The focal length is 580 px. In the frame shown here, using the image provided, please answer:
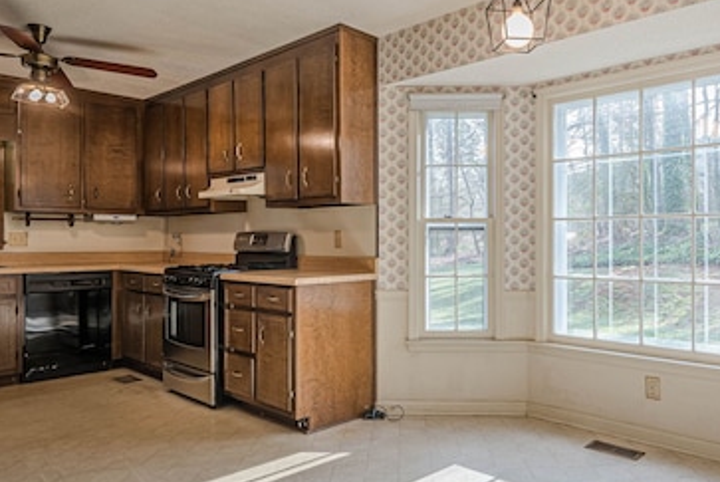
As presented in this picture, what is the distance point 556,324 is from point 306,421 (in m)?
1.62

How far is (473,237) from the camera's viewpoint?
366 cm

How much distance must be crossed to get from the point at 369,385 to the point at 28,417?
2157mm

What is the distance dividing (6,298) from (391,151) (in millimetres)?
3239

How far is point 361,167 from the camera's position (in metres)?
3.74

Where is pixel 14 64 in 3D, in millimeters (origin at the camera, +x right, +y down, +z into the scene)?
(-2506, -1314, 4787)

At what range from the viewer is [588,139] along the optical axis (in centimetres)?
330

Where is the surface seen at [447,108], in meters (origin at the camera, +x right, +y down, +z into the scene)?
(0.58, -0.86, 3.67)

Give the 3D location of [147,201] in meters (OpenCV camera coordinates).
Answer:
(-1.89, -0.36, 5.70)

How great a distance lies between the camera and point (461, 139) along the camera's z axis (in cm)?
369

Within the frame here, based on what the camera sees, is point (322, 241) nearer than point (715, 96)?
No

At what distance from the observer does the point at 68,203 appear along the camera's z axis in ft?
17.9

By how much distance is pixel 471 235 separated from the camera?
3667 mm

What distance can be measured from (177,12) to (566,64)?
2.28m

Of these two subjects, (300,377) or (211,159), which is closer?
(300,377)

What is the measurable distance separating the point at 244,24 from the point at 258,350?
201 cm

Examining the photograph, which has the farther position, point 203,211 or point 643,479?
point 203,211

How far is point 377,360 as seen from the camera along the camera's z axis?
3.79 m

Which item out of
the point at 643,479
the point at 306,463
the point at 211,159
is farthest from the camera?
the point at 211,159

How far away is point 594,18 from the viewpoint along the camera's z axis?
2.64 m

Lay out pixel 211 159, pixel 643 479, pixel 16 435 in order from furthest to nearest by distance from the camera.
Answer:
1. pixel 211 159
2. pixel 16 435
3. pixel 643 479

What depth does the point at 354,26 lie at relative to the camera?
369 centimetres

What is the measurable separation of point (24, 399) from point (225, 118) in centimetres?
245
